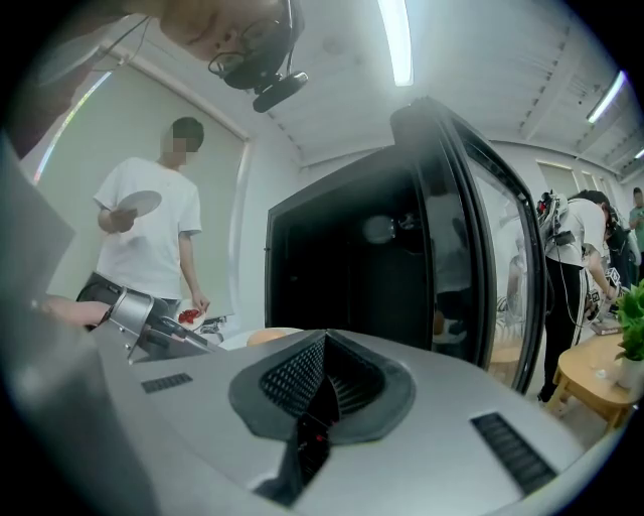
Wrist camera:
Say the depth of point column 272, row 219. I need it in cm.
36.5 cm
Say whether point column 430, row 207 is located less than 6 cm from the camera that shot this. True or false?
false
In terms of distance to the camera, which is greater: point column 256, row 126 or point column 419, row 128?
point column 256, row 126
